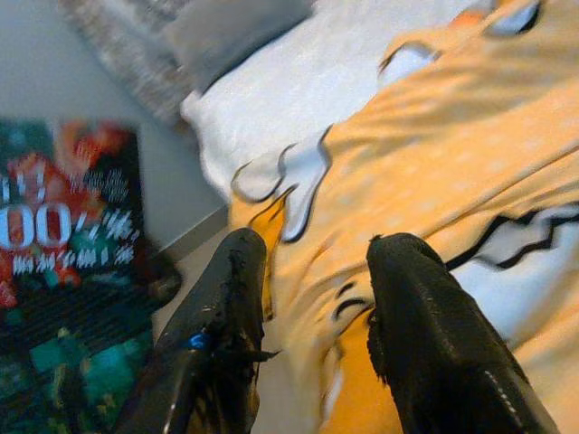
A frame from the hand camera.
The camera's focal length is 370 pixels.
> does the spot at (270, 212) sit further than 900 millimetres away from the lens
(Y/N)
N.
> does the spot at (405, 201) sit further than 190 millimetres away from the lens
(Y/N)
Y.
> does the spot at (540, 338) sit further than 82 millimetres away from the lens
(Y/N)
Y.
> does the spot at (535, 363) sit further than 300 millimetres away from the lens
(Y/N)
N.
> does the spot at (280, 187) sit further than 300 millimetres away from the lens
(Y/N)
Y.
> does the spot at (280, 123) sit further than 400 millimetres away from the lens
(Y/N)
Y.
